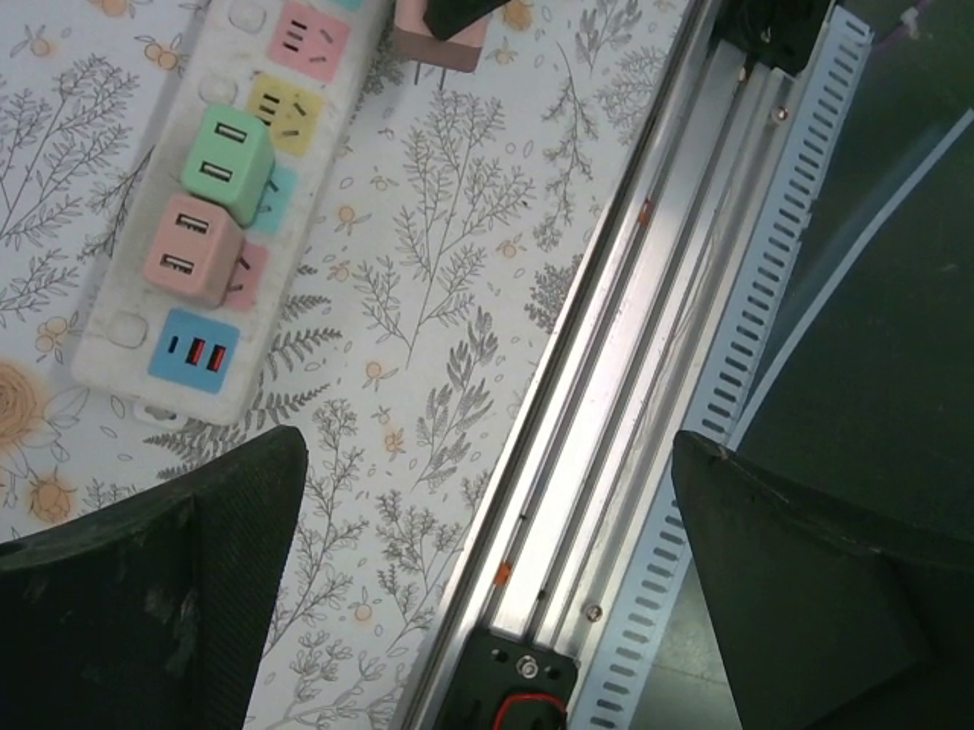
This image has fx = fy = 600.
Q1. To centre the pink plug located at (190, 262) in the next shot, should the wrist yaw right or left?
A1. Left.

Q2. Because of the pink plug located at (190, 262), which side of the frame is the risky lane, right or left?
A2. Left.

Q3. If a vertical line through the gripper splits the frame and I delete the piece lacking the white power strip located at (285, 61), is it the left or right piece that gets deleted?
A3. Right.

